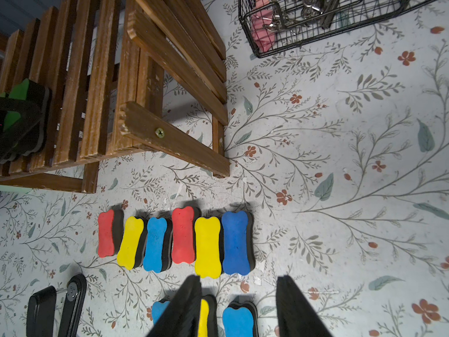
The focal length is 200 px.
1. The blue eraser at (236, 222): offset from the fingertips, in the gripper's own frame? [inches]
Using the gripper's own axes, the move from the fingertips to the blue eraser at (236, 222) is 0.3 inches left, 2.9 inches down and 5.3 inches forward.
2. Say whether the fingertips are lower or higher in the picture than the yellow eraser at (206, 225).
In the picture, the fingertips appear lower than the yellow eraser at (206, 225).
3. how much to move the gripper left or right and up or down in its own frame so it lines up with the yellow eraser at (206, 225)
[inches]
The alignment correction needed for the yellow eraser at (206, 225) in the gripper's frame is 1.8 inches left and 3.5 inches down.
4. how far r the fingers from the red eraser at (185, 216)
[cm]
roughly 20.0 centimetres
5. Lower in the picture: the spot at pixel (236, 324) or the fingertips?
The spot at pixel (236, 324) is lower in the picture.
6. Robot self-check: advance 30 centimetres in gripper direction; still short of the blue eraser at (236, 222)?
Nope
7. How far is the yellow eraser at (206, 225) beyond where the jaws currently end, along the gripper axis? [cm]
I'd say 14.4 centimetres.
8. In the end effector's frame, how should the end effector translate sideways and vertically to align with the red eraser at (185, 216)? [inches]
The alignment correction needed for the red eraser at (185, 216) in the end effector's frame is 3.1 inches left and 3.5 inches down.
